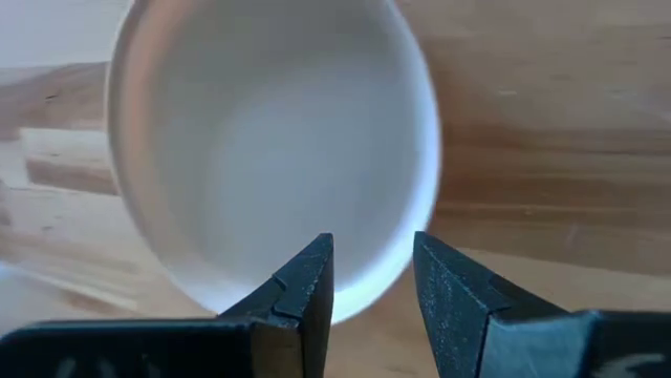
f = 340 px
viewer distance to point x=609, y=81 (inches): 4.7
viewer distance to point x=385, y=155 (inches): 6.1
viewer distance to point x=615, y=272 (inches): 5.2
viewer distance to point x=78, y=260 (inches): 10.7
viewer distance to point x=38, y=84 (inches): 9.7
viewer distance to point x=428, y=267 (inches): 3.4
